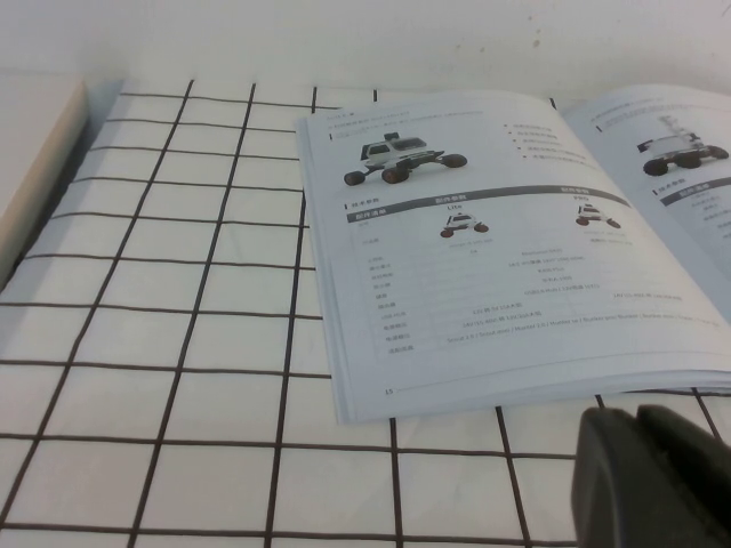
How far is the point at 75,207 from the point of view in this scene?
0.399 m

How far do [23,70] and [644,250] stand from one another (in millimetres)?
458

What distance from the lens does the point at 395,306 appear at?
0.342 metres

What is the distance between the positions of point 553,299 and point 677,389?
69 millimetres

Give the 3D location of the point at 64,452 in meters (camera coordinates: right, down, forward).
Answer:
(-0.118, 0.067, 0.276)

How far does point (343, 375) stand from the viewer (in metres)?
0.315

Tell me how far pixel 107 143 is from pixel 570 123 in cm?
33.1

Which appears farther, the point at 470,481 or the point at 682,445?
the point at 470,481

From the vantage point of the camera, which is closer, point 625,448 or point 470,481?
point 625,448

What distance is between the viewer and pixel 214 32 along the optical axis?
51.3 centimetres

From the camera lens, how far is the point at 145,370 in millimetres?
310

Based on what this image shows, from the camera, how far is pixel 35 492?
26.2 centimetres

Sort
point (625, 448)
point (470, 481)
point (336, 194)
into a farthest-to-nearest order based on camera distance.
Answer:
point (336, 194)
point (470, 481)
point (625, 448)

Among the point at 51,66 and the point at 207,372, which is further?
the point at 51,66

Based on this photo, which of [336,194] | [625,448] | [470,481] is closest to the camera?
[625,448]

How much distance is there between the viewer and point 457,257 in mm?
366

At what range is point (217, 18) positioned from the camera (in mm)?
506

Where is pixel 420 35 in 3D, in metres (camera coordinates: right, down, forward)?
(0.044, -0.187, 0.523)

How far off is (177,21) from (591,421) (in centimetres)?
48.2

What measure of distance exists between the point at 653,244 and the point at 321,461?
0.760ft

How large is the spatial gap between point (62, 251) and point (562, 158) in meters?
0.314

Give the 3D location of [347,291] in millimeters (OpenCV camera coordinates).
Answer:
(-7, 4, 354)

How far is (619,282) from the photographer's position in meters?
0.354
